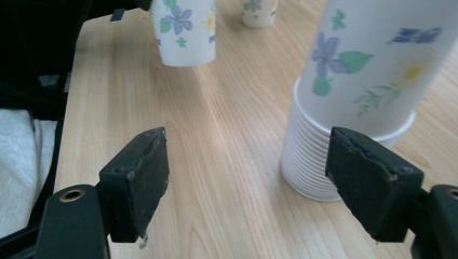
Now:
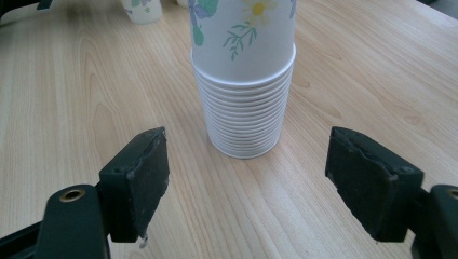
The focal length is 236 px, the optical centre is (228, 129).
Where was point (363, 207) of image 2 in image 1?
on the gripper
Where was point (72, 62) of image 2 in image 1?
[142, 75]
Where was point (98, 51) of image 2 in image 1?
[166, 66]
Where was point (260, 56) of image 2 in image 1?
[391, 116]
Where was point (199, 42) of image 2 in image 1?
[320, 92]
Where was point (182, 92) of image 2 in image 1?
[251, 118]
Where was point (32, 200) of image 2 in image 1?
hidden
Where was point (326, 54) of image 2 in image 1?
hidden
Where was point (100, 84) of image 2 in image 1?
[169, 101]
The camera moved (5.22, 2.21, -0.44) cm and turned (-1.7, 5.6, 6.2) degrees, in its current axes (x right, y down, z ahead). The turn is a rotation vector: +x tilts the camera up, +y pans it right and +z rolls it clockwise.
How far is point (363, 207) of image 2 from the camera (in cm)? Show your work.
Same point in image 1: it moves with the camera, so can't triangulate
Depth ≈ 7.7 cm
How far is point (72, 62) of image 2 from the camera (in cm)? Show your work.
Same point in image 1: (142, 75)
Lens distortion: small
Without the rotation = (142, 75) rotated by (1.7, -5.6, -6.2) degrees = (108, 76)
Disparity in x = 108 − 72 = 36 px
Pixels from centre = 108 − 228 = -120 px
Depth = (focal length × move right − pixels from centre × move ahead) / disparity = (236 × 5.22 − (-120) × (-0.44)) / 36 = (1231.92 − 52.8) / 36 = 1179.12 / 36 = 32.8 cm
